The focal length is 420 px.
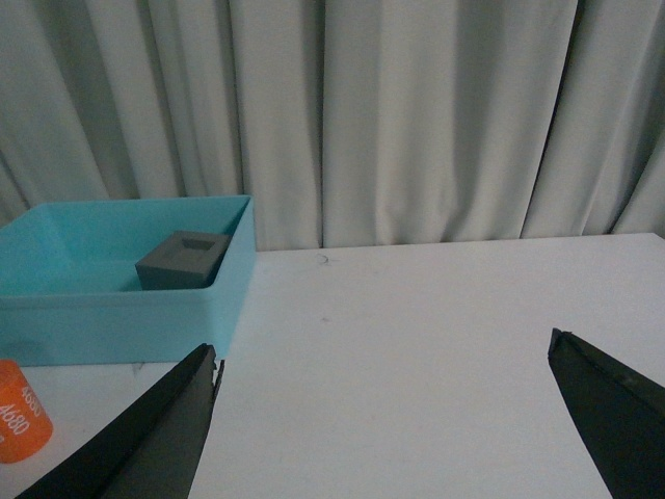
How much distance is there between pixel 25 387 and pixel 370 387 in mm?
310

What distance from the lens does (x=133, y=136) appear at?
54.7 cm

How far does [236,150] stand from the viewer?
1.888ft

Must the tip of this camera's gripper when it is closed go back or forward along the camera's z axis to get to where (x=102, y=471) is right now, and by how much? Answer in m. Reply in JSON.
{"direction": "back", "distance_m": 0.038}

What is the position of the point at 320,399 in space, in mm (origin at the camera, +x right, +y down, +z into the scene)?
(-13, 145, 412)

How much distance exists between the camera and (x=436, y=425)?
384 millimetres

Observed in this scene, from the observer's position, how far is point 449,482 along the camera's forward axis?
33.7 cm

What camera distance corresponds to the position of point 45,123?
0.54 m

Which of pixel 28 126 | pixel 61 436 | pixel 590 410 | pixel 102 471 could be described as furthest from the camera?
pixel 28 126

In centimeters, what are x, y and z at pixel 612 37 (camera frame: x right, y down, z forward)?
(33.3, -25.8, 48.9)

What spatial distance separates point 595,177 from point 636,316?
21.6cm

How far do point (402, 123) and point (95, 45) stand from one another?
399 millimetres

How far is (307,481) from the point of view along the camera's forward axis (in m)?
0.34

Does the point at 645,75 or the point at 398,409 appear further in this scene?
the point at 645,75

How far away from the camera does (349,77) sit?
20.08 inches

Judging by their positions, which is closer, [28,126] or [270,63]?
[270,63]

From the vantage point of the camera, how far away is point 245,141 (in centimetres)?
55.3

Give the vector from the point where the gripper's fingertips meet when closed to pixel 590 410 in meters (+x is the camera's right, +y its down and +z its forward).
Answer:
(0.047, 0.010, -0.014)

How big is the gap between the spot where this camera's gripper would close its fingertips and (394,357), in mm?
376

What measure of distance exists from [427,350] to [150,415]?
425 millimetres

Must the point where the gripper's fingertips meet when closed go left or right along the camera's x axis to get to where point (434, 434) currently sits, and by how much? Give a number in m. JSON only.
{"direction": "right", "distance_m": 0.085}

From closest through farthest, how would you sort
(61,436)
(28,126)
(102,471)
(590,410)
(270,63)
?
1. (102,471)
2. (590,410)
3. (61,436)
4. (270,63)
5. (28,126)

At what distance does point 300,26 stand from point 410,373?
1.385 feet

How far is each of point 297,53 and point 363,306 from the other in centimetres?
32.7

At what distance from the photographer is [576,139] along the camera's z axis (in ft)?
1.86

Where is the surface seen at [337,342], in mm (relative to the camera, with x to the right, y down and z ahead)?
(4, 102, 482)

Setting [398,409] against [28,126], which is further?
[28,126]
